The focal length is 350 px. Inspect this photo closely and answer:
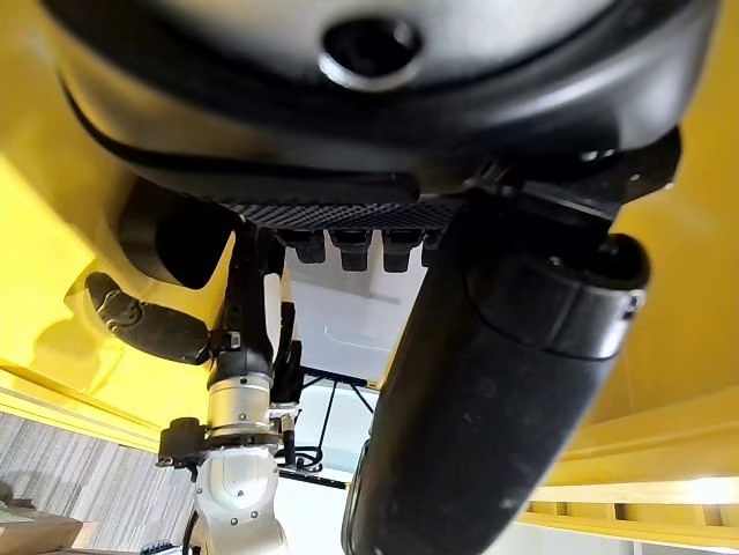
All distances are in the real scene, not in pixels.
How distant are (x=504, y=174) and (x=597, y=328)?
0.033m

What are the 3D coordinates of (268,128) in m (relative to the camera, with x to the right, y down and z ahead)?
(-0.021, -0.028, 0.061)

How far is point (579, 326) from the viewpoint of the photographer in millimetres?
64

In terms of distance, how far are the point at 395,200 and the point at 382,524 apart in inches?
3.59

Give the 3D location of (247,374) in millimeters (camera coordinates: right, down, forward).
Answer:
(-123, 72, 308)

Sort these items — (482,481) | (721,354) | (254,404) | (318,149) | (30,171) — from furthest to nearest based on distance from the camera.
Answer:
(254,404)
(30,171)
(721,354)
(482,481)
(318,149)

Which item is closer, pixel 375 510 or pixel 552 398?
pixel 552 398

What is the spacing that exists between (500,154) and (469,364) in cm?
4.1

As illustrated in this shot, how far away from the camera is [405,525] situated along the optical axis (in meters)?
0.099

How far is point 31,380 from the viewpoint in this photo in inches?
10.06

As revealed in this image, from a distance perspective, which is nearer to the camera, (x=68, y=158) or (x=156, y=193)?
(x=68, y=158)

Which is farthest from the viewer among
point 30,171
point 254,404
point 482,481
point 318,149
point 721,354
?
point 254,404

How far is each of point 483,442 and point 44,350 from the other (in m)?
0.330

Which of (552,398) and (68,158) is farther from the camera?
(68,158)

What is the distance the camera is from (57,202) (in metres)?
0.248

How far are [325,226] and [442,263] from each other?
1.45 inches

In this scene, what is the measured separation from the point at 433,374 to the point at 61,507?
168.9cm

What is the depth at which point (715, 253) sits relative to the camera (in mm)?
127

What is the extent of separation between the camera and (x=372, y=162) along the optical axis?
0.068 meters

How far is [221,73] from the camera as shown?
0.165ft

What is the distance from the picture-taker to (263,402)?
309mm

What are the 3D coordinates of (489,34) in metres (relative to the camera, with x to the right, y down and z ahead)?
(0.012, -0.031, 0.042)

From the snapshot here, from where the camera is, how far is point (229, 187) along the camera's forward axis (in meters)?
0.075
